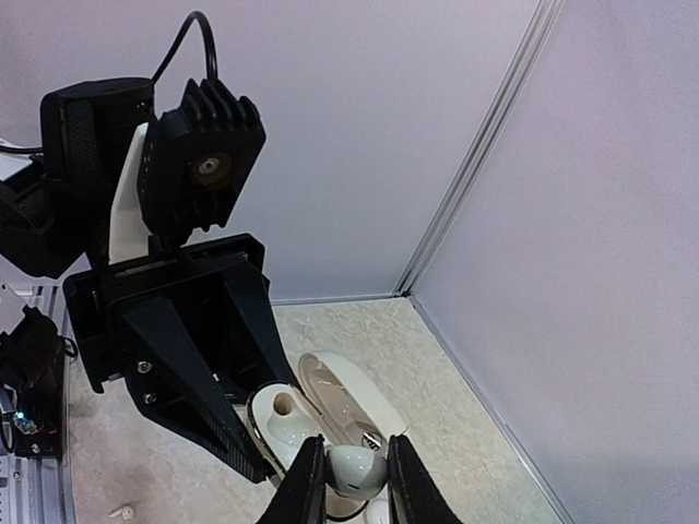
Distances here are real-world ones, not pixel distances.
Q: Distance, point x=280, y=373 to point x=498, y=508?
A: ~57.3 cm
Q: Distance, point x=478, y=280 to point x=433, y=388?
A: ~24.0 cm
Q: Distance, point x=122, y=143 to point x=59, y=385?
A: ~44.1 cm
